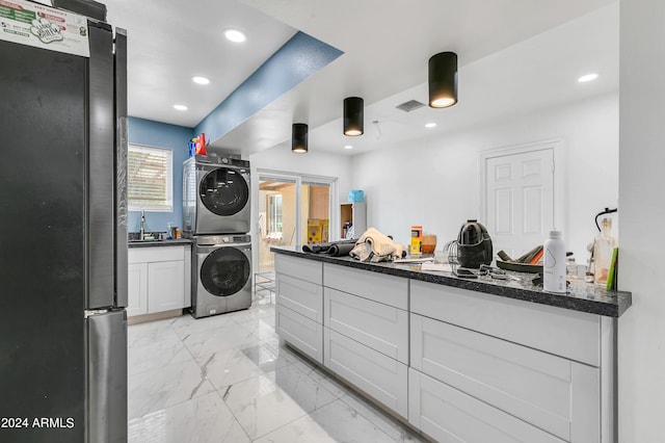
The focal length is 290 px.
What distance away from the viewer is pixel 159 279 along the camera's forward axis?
3.59 meters

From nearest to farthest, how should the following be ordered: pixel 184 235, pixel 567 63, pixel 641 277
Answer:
pixel 641 277
pixel 567 63
pixel 184 235

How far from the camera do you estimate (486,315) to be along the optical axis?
52.1 inches

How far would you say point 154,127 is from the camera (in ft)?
13.2

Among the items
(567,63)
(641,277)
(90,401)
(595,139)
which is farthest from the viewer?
(595,139)

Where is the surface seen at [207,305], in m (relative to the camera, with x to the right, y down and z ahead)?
(-1.59, 1.06, 3.74)

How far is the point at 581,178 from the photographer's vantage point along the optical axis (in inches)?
129

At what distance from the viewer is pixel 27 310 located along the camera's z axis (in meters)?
0.76

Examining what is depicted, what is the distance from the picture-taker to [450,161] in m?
4.57

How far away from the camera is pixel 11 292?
74 cm

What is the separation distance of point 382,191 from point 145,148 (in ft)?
12.9

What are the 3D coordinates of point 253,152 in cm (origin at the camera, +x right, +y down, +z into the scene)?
(-114, -99, 422)

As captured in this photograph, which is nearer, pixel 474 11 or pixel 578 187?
pixel 474 11

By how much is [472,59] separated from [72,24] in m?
1.95

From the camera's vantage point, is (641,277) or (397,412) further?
(397,412)

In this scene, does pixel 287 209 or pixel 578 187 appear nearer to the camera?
pixel 578 187

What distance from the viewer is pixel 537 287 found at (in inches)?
47.8

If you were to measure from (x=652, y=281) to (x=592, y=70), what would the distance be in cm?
250

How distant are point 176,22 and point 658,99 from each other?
2614 mm

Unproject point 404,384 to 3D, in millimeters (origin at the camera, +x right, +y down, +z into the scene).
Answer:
(410, 924, 1673)

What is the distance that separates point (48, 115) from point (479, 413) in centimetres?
194

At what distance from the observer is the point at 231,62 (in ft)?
8.34

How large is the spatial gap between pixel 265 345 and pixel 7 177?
2.56 meters
